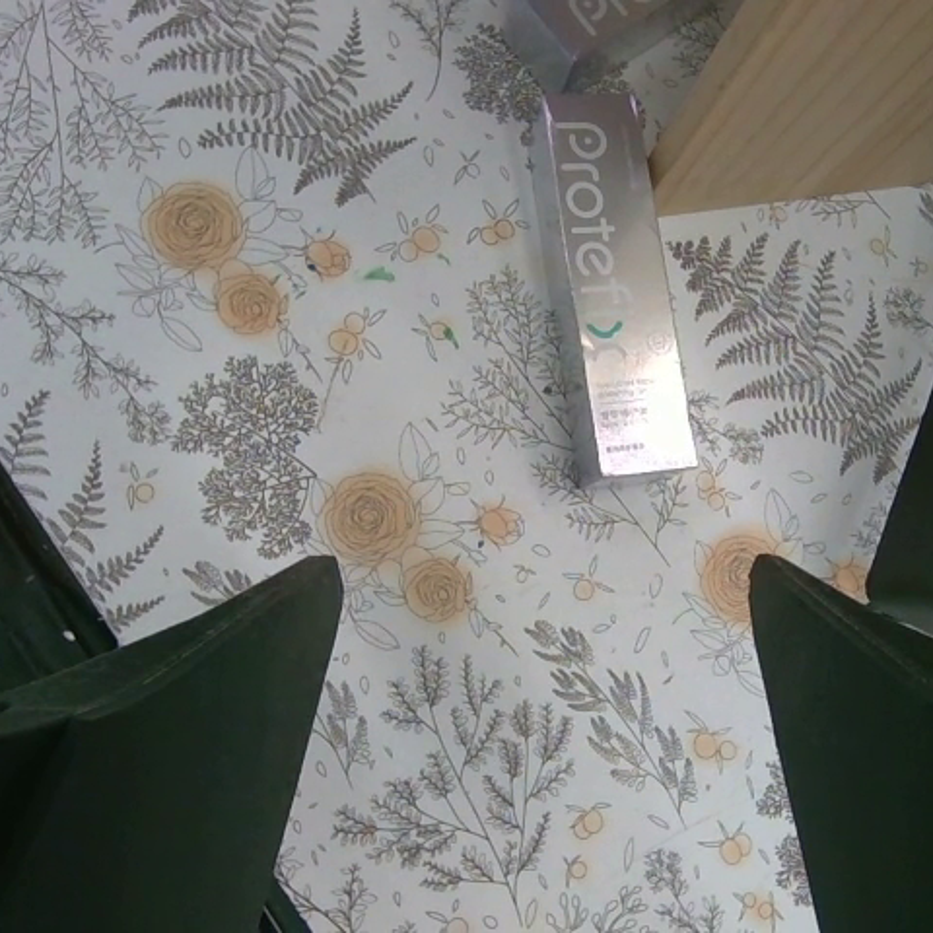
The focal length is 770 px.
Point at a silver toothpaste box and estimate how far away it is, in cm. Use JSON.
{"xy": [593, 185], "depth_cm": 32.5}
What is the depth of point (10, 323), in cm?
30.6
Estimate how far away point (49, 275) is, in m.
0.312
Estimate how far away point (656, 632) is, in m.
0.343
